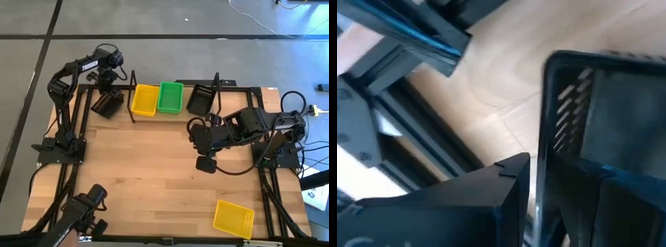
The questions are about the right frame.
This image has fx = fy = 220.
Aligning the claw with the black basket near 643,117 in the gripper frame takes 6.2 centimetres to the right and 1.6 centimetres up.
The remaining forward travel before the fingers are even with the black basket near 643,117 is 2.8 centimetres.
